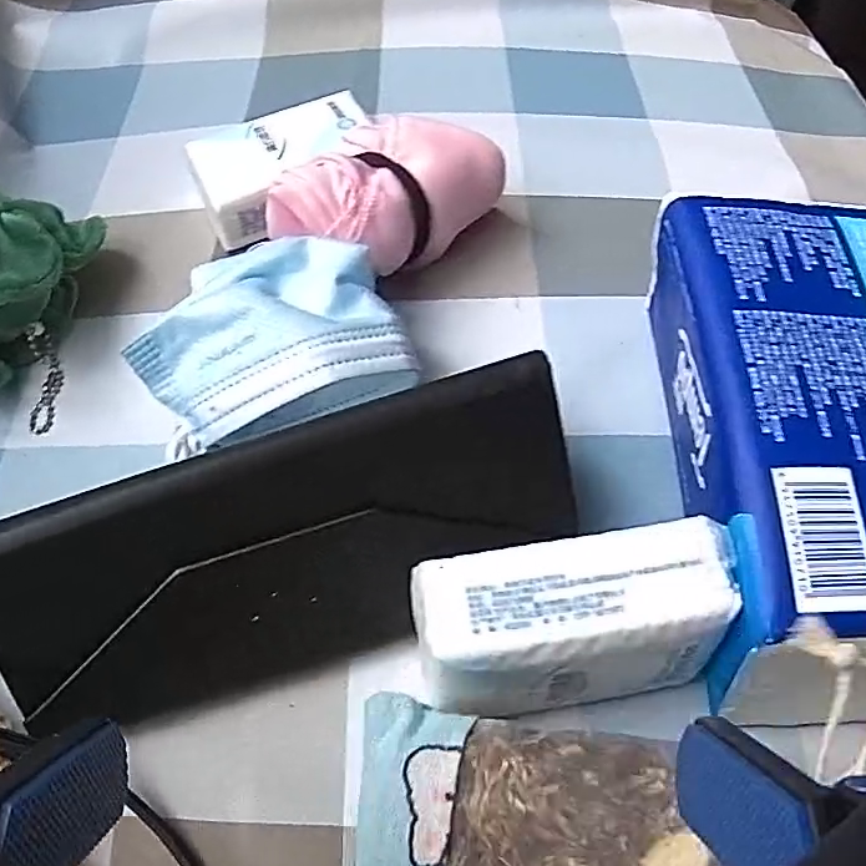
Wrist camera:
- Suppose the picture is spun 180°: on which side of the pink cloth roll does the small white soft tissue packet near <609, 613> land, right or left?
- left
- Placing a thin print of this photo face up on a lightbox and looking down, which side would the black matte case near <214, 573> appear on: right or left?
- left
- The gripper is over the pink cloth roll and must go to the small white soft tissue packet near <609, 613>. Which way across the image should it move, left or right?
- right
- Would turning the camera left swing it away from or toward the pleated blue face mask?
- toward
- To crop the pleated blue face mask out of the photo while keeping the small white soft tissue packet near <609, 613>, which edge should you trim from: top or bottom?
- top
